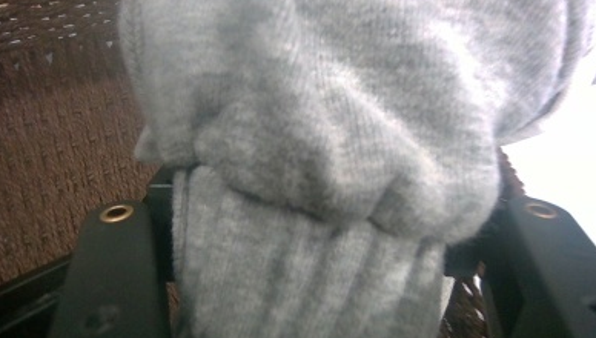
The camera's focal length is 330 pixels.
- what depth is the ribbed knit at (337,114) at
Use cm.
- 6.8 cm.
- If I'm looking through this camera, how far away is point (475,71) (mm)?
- 74 mm.
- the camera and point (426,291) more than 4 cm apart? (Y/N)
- Y.
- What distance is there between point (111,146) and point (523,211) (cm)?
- 23.6 cm.
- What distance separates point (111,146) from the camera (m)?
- 0.227 m.
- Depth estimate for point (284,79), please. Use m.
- 0.068 m.
